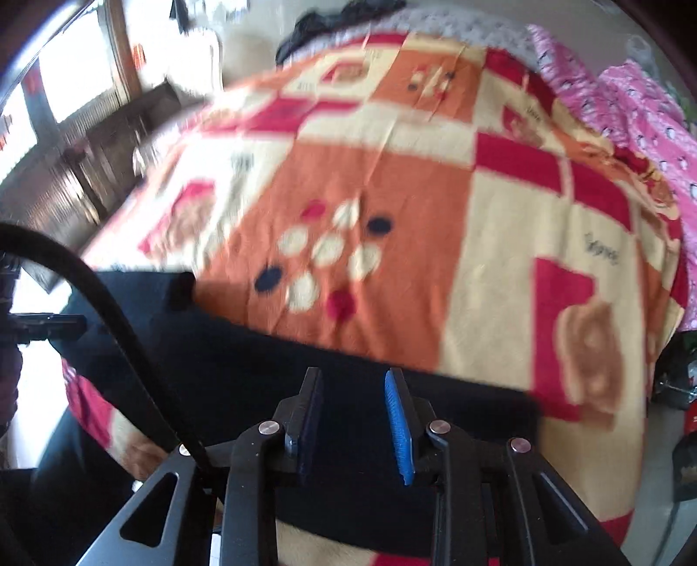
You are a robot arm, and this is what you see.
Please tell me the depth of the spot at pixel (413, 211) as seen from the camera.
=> 27.2 centimetres.
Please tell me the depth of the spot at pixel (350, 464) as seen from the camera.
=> 15.1 centimetres.
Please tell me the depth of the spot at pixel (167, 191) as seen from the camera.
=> 36.3 centimetres.
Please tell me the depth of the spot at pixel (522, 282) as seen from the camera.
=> 21.8 centimetres.
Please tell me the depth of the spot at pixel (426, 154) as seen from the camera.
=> 28.6 centimetres.
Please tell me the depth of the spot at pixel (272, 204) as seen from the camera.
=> 30.3 centimetres.
